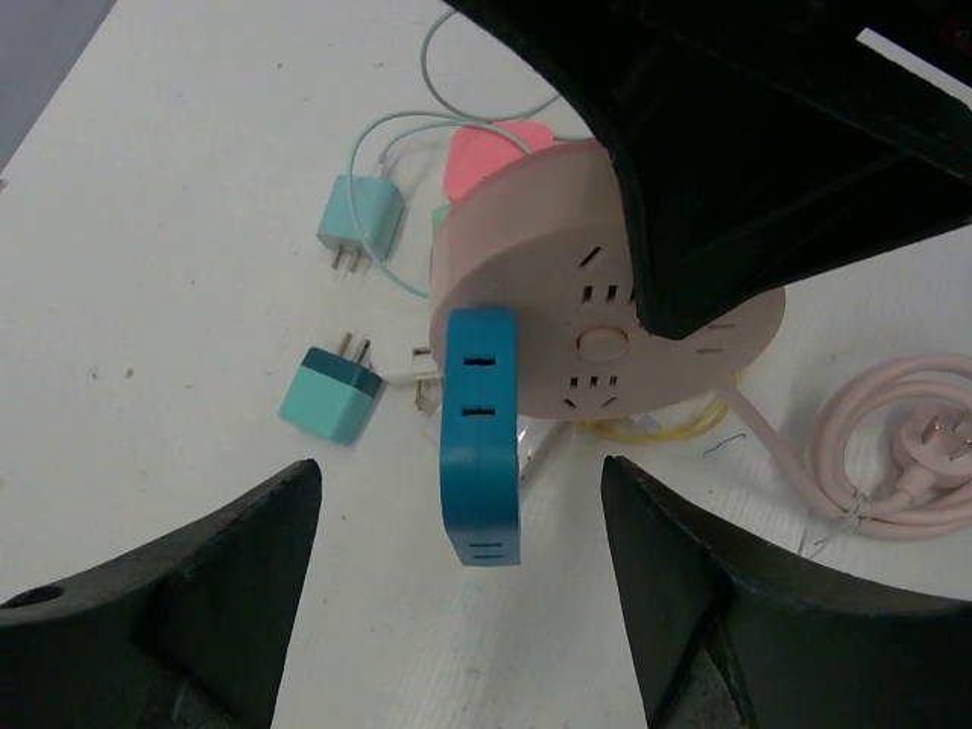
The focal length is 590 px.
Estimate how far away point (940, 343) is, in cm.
29.9
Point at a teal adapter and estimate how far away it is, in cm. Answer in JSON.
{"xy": [328, 403], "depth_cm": 32.4}
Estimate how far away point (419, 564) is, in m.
0.315
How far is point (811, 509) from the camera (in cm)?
28.8
